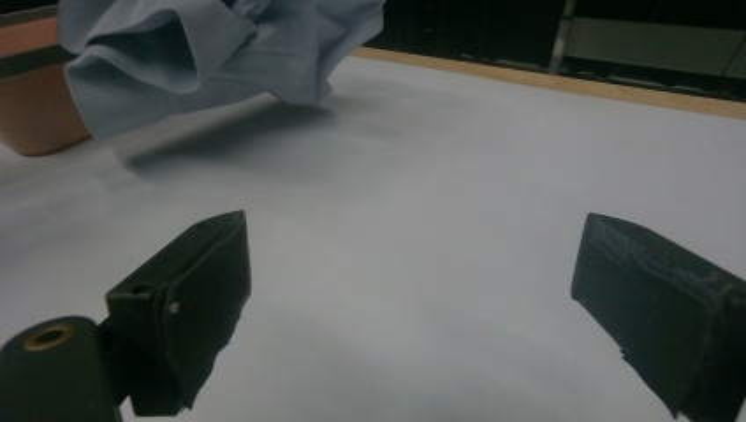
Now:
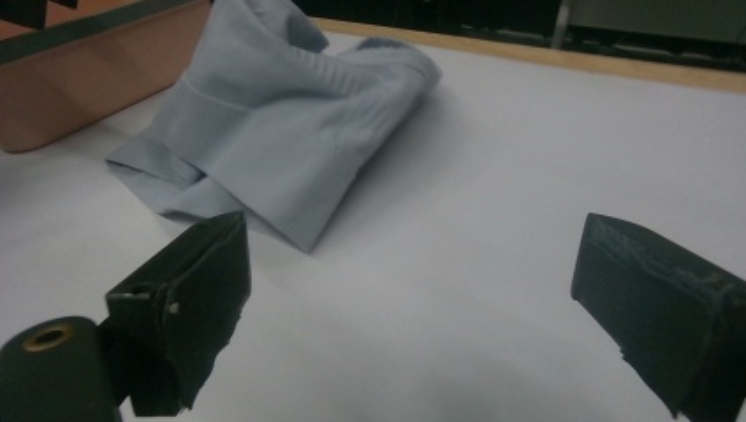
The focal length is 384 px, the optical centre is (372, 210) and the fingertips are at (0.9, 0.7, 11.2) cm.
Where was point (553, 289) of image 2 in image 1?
[550, 294]
